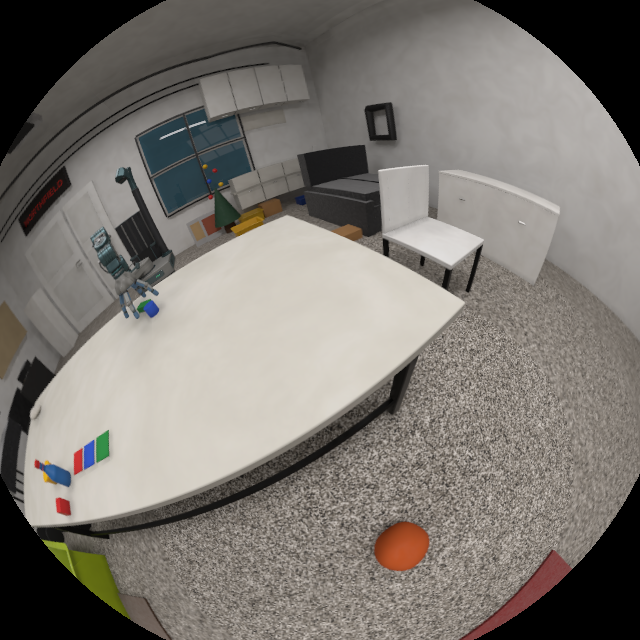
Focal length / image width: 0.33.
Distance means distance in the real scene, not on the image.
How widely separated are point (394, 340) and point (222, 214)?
155.65 inches

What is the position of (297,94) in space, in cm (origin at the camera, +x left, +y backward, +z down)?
(45.6, -258.2, -457.3)

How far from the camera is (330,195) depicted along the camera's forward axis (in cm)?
254.2

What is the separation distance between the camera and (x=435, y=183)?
259.0 centimetres

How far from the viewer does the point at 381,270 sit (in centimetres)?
63.1

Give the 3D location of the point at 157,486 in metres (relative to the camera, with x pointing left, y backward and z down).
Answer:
(0.363, -0.273, 0.372)

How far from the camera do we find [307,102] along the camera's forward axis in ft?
9.967

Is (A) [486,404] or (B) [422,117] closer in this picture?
(A) [486,404]

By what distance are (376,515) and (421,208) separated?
6.549 feet

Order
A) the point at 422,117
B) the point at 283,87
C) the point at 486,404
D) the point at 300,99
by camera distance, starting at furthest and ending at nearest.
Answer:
the point at 300,99 → the point at 283,87 → the point at 422,117 → the point at 486,404

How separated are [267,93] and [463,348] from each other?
505.3 centimetres

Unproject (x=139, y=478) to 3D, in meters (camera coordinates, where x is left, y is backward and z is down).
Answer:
(0.438, -0.280, 0.384)

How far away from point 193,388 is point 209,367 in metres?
0.071

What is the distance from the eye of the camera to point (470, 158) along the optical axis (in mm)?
1818

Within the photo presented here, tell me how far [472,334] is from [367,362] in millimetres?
1260

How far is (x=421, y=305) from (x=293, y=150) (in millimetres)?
5015

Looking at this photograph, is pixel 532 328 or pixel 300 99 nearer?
pixel 532 328

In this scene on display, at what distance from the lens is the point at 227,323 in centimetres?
59.5

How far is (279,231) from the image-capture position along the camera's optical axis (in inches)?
40.14

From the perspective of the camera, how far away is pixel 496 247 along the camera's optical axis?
5.272ft

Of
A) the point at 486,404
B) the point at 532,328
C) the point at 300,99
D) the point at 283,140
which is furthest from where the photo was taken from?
the point at 283,140

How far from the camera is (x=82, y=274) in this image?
2.380 m

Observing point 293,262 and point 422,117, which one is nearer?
point 293,262
